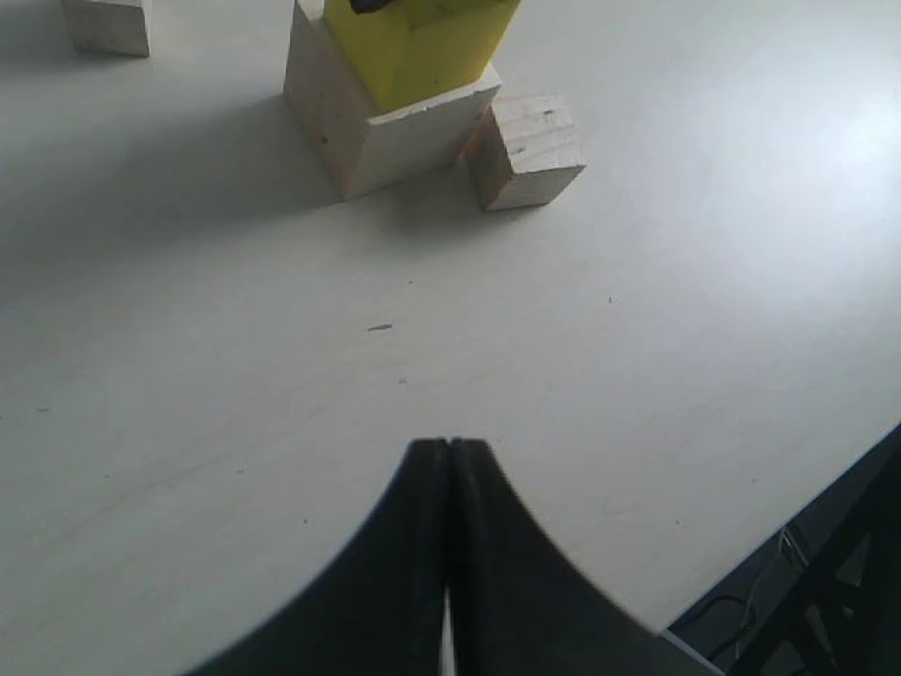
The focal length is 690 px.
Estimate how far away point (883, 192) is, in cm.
54.1
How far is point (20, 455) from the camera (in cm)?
31.1
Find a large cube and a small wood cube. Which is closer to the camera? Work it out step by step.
Large cube: at (370, 148), depth ≈ 35.4 cm
Small wood cube: at (524, 151), depth ≈ 39.2 cm
Compare the depths: 35.4 < 39.2
Closer to the camera: large cube
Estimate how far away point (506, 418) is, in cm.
38.6
